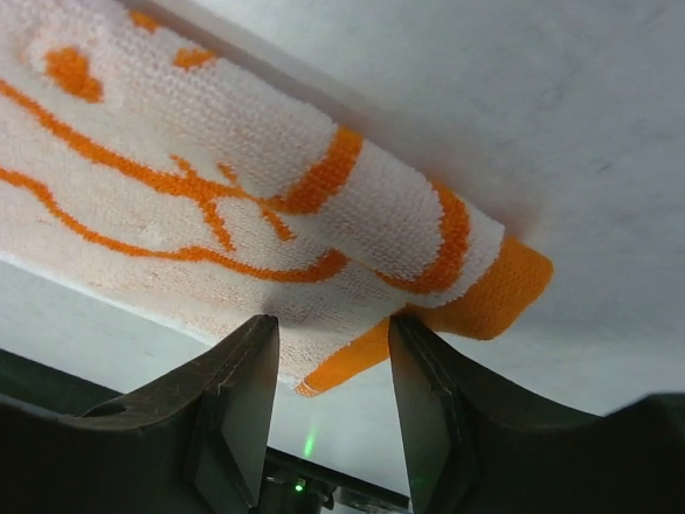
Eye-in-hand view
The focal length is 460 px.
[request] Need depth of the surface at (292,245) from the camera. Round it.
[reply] 12 centimeters
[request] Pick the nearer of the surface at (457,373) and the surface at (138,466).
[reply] the surface at (138,466)
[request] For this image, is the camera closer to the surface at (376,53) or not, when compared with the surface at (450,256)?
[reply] yes
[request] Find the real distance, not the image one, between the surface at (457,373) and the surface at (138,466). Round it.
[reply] 6 centimeters
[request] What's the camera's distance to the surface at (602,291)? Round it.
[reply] 12 centimeters
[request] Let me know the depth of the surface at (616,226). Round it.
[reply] 10 centimeters
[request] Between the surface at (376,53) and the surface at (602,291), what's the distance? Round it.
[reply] 9 centimeters
